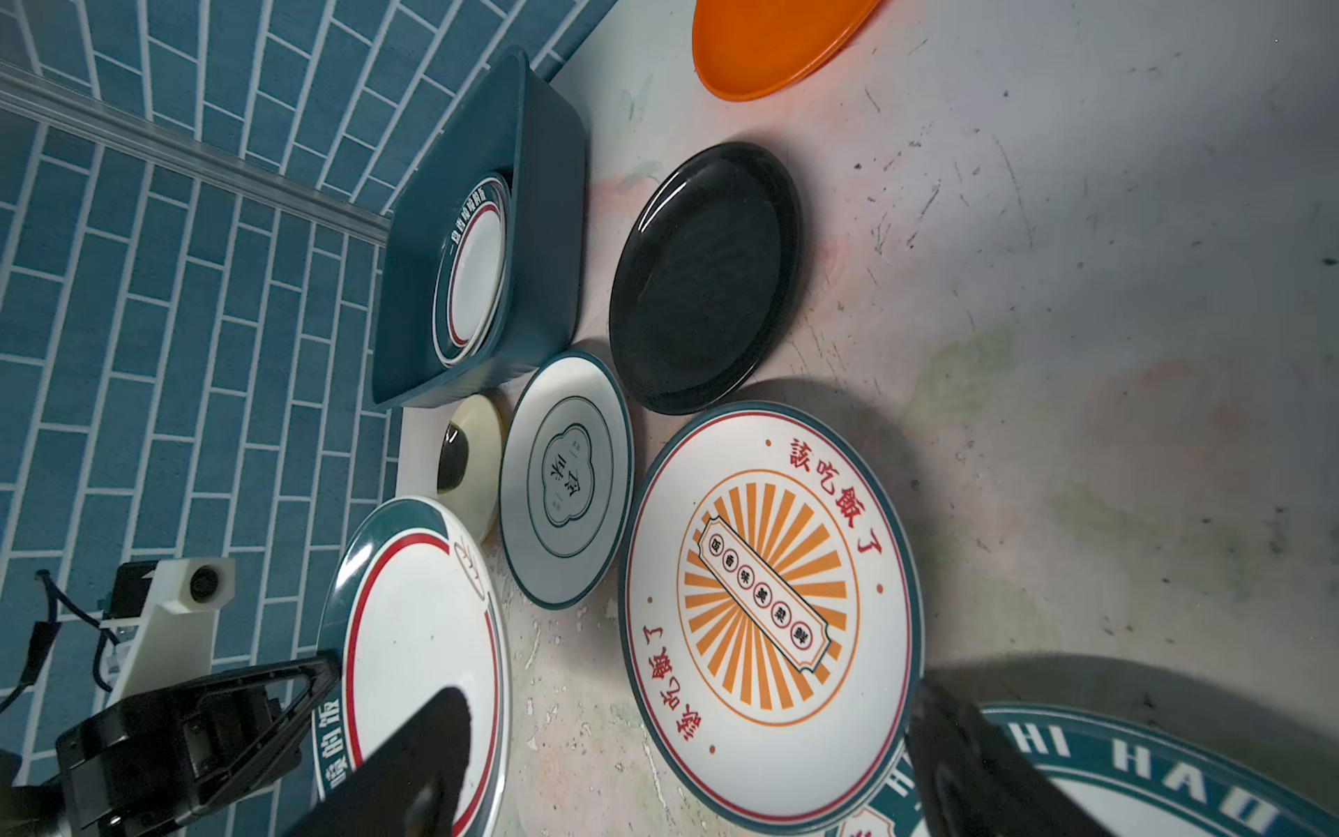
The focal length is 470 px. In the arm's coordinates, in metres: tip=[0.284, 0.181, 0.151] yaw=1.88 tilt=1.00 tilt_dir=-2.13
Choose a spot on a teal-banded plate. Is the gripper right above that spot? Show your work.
Teal-banded plate: pixel (1151, 786)
Going straight down, the gripper lands at: (900, 636)
Gap right in the image: about 0.062 m
Gap up in the image: about -0.035 m
Image right, in the arm's axes = (cos(yaw), sin(yaw)) = (cos(1.88), sin(1.88)) = (-0.304, 0.953)
Image up, in the arm's axes = (-sin(yaw), cos(yaw)) = (-0.953, -0.304)
Move = gap right * image right + gap up * image up = 0.062 * (-0.304, 0.953) + (-0.035) * (-0.953, -0.304) = (0.015, 0.070) m
Target = tip + move = (0.284, 0.181) + (0.015, 0.070) = (0.299, 0.251) m
Length of the move = sqrt(0.015^2 + 0.070^2) = 0.072 m
Lined up (within 0.02 m)? 0.072 >= 0.02, so no
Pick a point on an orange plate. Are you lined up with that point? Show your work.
Orange plate: pixel (760, 42)
Going straight down, the gripper lands at: (900, 636)
Gap right in the image: about -0.049 m
Gap up in the image: about 0.309 m
Image right, in the arm's axes = (cos(yaw), sin(yaw)) = (cos(1.88), sin(1.88)) = (-0.304, 0.953)
Image up, in the arm's axes = (-sin(yaw), cos(yaw)) = (-0.953, -0.304)
Move = gap right * image right + gap up * image up = -0.049 * (-0.304, 0.953) + 0.309 * (-0.953, -0.304) = (-0.280, -0.141) m
Target = tip + move = (0.284, 0.181) + (-0.280, -0.141) = (0.004, 0.040) m
Length of the move = sqrt((-0.280)^2 + (-0.141)^2) = 0.313 m
Lined up (within 0.02 m)? 0.313 >= 0.02, so no
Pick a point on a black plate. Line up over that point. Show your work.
Black plate: pixel (708, 263)
Going straight down, the gripper lands at: (900, 636)
Gap right in the image: about -0.096 m
Gap up in the image: about 0.191 m
Image right, in the arm's axes = (cos(yaw), sin(yaw)) = (cos(1.88), sin(1.88)) = (-0.304, 0.953)
Image up, in the arm's axes = (-sin(yaw), cos(yaw)) = (-0.953, -0.304)
Move = gap right * image right + gap up * image up = -0.096 * (-0.304, 0.953) + 0.191 * (-0.953, -0.304) = (-0.153, -0.150) m
Target = tip + move = (0.284, 0.181) + (-0.153, -0.150) = (0.131, 0.031) m
Length of the move = sqrt((-0.153)^2 + (-0.150)^2) = 0.214 m
Lined up to begin with (within 0.02 m)? 0.214 >= 0.02, so no
